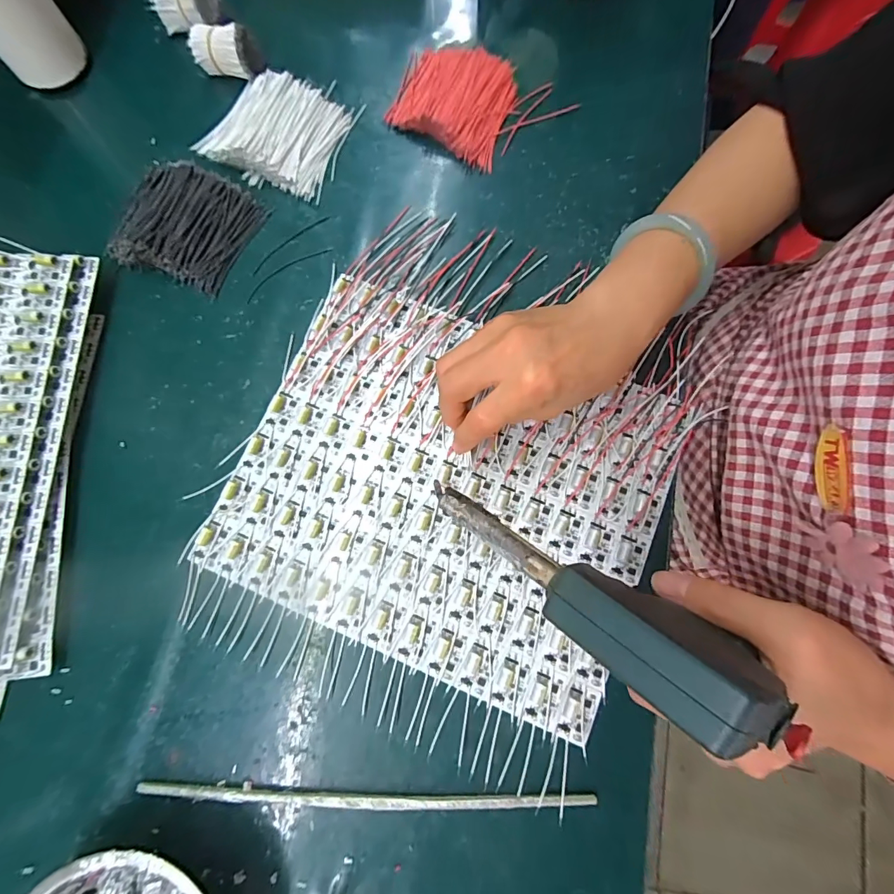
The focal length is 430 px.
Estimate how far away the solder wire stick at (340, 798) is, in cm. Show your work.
Edges: (135, 792), (587, 807)
Real span ≈ 27.8 cm
Span in pixels = √((587 − 135)² + (807 − 792)²) = 452 px
Depth = focal length × real span ÷ span in pixels = 430 × 27.8 ÷ 452 = 26.4 cm
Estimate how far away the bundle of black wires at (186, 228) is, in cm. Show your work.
Edges: (132, 197), (241, 253)
Real span ≈ 9.8 cm
Span in pixels = √((241 − 132)² + (253 − 197)²) = 123 px
Depth = focal length × real span ÷ span in pixels = 430 × 9.8 ÷ 123 = 34.3 cm
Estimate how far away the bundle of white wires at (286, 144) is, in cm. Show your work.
Edges: (202, 137), (319, 198)
Real span ≈ 11.1 cm
Span in pixels = √((319 − 202)² + (198 − 137)²) = 132 px
Depth = focal length × real span ÷ span in pixels = 430 × 11.1 ÷ 132 = 36.2 cm
